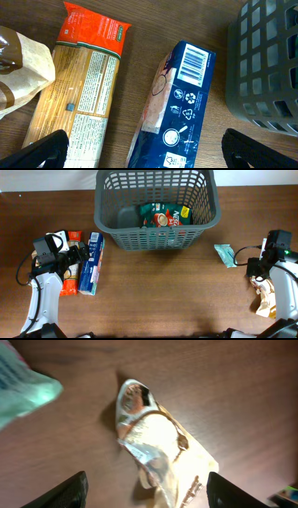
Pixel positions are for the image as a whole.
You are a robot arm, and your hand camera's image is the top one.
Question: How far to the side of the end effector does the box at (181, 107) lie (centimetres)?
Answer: right 3.5

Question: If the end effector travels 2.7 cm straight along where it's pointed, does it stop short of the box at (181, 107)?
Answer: yes

